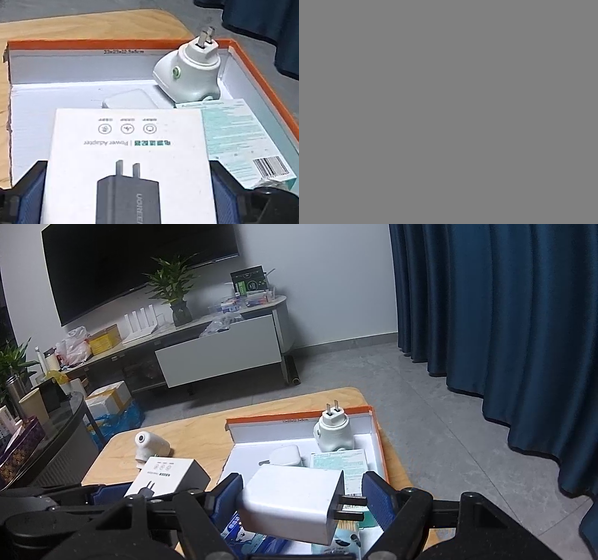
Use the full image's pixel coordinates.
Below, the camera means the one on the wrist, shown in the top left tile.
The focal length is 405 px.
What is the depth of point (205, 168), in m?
0.121
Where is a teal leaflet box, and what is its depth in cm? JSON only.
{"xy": [240, 135], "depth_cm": 31.7}
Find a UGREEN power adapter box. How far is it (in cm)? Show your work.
Location: (130, 196)
Endpoints: (43, 201), (212, 201)
Size in pixels = 212 - 43 = 169 px
Actual size ≈ 4.9 cm
Distance = focal length · actual size / size in pixels = 405 · 4.9 / 169 = 11.7 cm
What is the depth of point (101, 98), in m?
0.374
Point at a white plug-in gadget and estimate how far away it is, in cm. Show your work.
Location: (188, 71)
Endpoints: (153, 71), (221, 63)
Size in pixels = √((221 - 153)² + (71 - 63)²) = 68 px
Actual size ≈ 6.5 cm
Distance = focal length · actual size / size in pixels = 405 · 6.5 / 68 = 38.7 cm
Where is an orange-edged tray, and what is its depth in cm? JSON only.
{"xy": [264, 86], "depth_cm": 36.3}
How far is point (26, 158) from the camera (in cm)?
30.3
